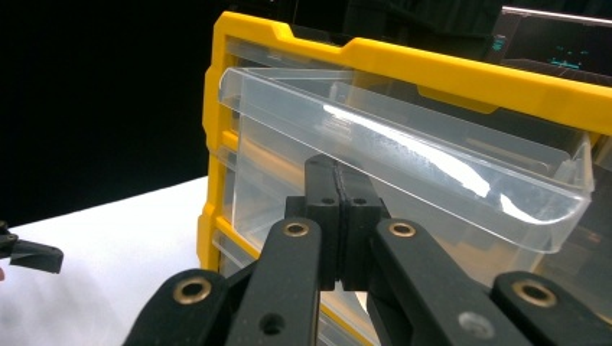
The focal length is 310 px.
Along the viewing direction, how far away is the spot at pixel (100, 175)?
Answer: Its depth is about 108.1 cm.
Would you say the spot at pixel (182, 312) is behind the spot at pixel (604, 133), depth-wise, from the camera's view? (yes/no)
Answer: No.
Report the depth value at the spot at pixel (57, 281).
Answer: The camera is 35.9 cm from the spot at pixel (57, 281).
Which lies at the greater depth: the spot at pixel (347, 237) or the spot at pixel (305, 278)?
Answer: the spot at pixel (347, 237)
What depth would a depth sensor at the camera report for the spot at pixel (440, 280)?
Answer: About 5.8 cm.
